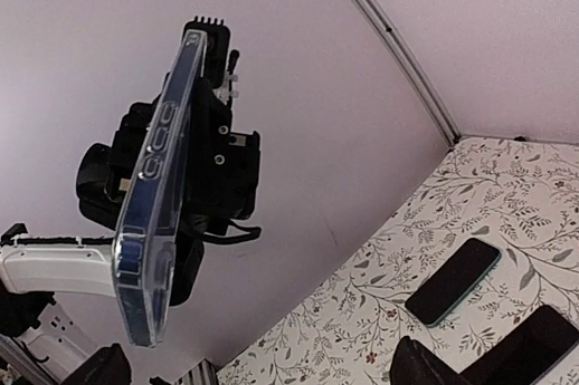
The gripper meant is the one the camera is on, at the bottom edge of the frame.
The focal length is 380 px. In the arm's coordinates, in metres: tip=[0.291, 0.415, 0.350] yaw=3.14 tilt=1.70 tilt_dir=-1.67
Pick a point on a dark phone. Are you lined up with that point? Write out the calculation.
Dark phone: pixel (522, 354)
Going straight down, the gripper lands: below the picture
Offset right in the picture ≈ 0.100 m
Offset up in the picture ≈ 0.163 m
Picture right, in the arm's axes = (cos(yaw), sin(yaw)) = (cos(3.14), sin(3.14)) = (-1.000, 0.002)
Picture up, in the arm's axes = (-sin(yaw), cos(yaw)) = (-0.002, -1.000)
Move = offset right × picture right + offset up × picture up = 0.100 × (-1.000, 0.002) + 0.163 × (-0.002, -1.000) = (-0.100, -0.163) m
Goal = tip + move = (0.291, 0.415) + (-0.100, -0.163) = (0.191, 0.252) m
Length of the move = √((-0.100)² + (-0.163)²) = 0.191 m
Lined up (within 0.02 m)? 0.191 ≥ 0.02, so no
